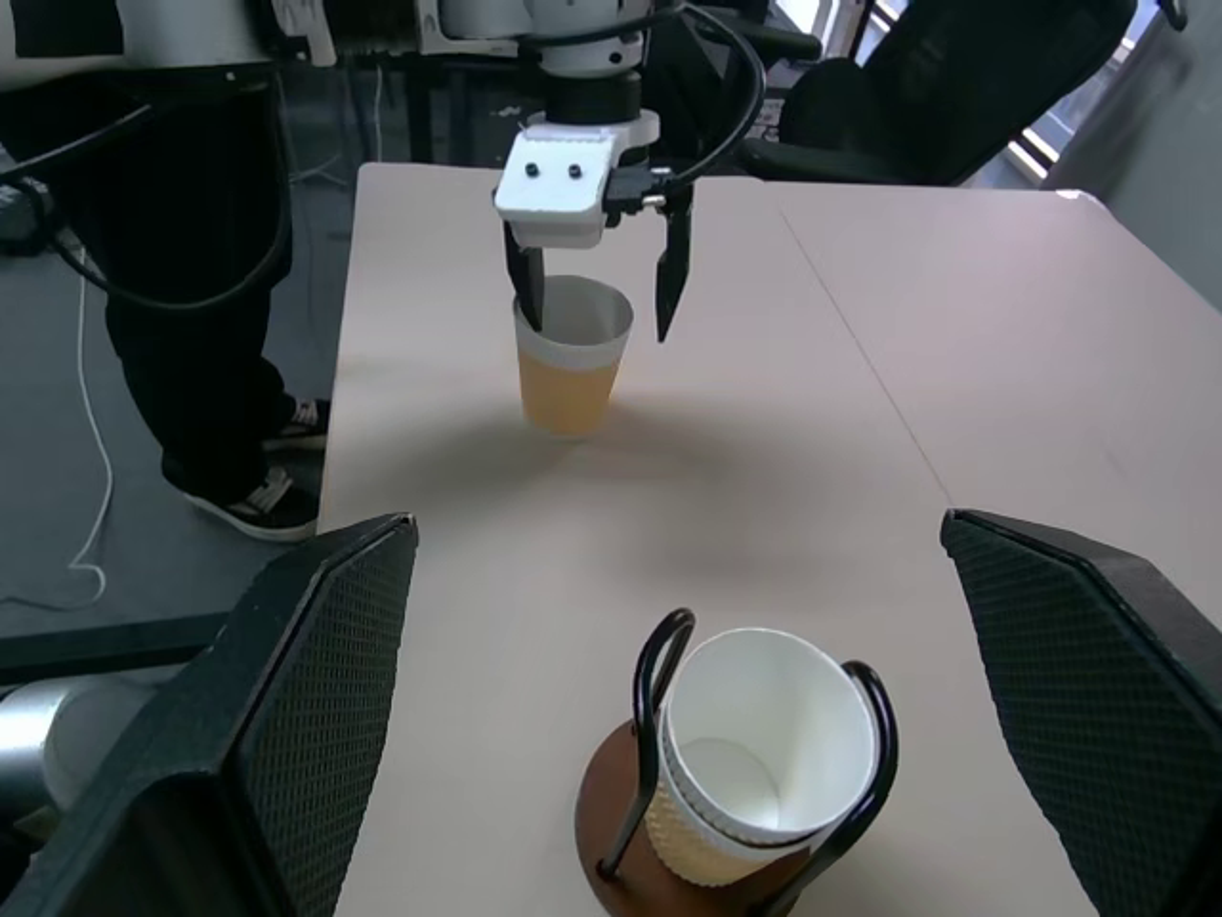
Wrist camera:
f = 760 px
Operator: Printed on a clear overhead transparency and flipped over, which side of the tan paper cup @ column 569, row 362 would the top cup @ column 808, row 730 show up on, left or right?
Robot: Left
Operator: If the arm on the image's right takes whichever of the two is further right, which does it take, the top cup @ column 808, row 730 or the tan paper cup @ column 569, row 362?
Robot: The top cup
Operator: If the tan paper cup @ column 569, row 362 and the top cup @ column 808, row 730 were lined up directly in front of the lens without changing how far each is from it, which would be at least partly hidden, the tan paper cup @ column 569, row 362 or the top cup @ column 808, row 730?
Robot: The tan paper cup
